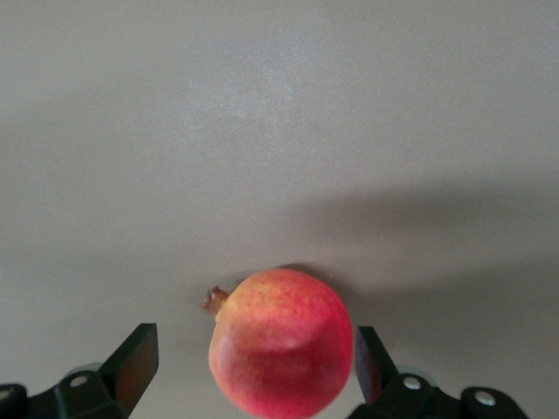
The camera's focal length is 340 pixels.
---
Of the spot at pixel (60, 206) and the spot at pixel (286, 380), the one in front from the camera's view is the spot at pixel (286, 380).
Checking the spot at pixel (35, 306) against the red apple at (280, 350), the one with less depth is the red apple at (280, 350).
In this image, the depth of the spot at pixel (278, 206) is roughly 21.6 cm.
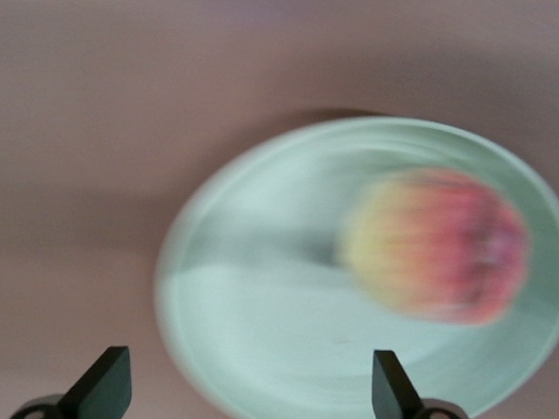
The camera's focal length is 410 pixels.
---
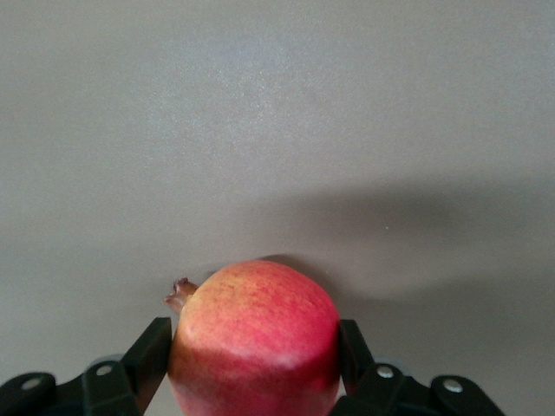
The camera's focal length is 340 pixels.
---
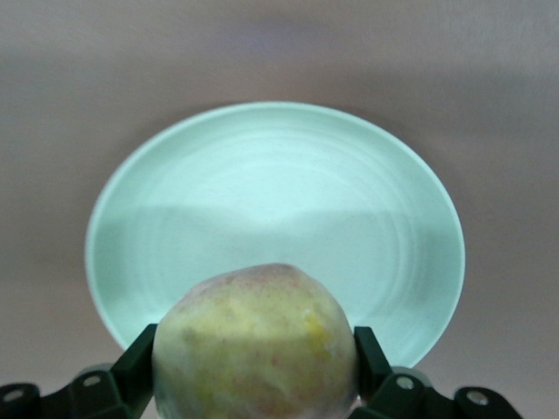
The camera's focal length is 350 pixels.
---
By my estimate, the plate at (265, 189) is 21.0 cm from the camera.
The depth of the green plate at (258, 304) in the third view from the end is 25.6 cm.
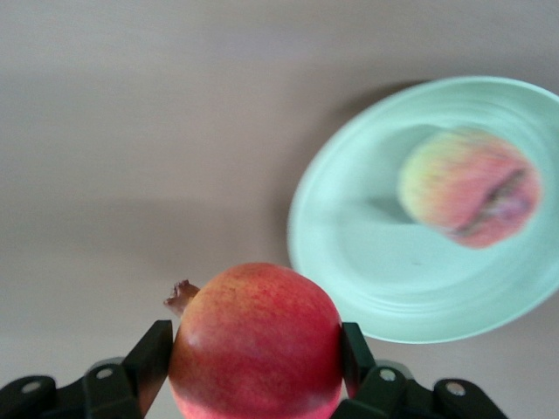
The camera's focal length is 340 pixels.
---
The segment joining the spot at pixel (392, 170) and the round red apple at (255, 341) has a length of 17.6 cm.
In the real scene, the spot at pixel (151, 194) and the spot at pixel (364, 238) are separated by 17.6 cm, point to point.
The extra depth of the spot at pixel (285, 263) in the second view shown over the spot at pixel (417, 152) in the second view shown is 3.4 cm.
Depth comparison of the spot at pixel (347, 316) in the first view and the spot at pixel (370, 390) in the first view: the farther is the spot at pixel (347, 316) in the first view.
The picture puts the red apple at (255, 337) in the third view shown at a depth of 12.8 cm.
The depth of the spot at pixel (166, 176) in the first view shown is 22.7 cm.
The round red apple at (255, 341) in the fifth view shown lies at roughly 12.9 cm from the camera.
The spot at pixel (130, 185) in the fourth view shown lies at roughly 19.8 cm from the camera.
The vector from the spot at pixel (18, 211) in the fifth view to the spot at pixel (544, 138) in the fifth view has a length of 41.0 cm.
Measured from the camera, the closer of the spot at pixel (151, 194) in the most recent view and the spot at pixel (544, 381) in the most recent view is the spot at pixel (151, 194) in the most recent view.
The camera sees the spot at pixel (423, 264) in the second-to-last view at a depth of 22.3 cm.
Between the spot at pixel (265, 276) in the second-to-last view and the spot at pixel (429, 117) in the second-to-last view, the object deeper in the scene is the spot at pixel (429, 117) in the second-to-last view.
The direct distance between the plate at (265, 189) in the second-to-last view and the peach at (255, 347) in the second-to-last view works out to 11.0 cm.
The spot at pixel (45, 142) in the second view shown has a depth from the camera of 22.2 cm.
